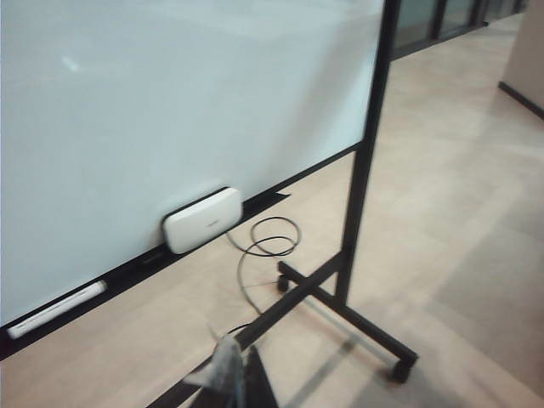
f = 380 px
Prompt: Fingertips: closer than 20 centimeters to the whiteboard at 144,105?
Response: No

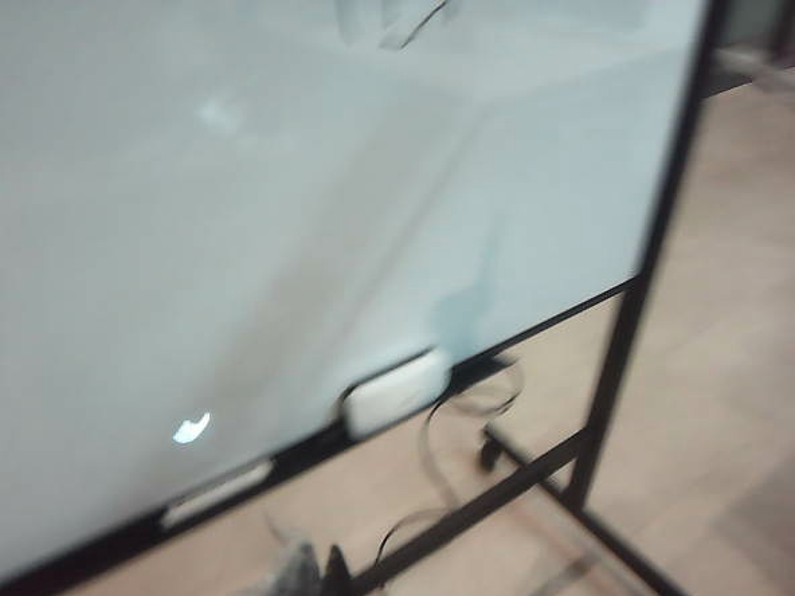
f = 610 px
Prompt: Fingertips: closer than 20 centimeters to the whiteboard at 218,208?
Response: No

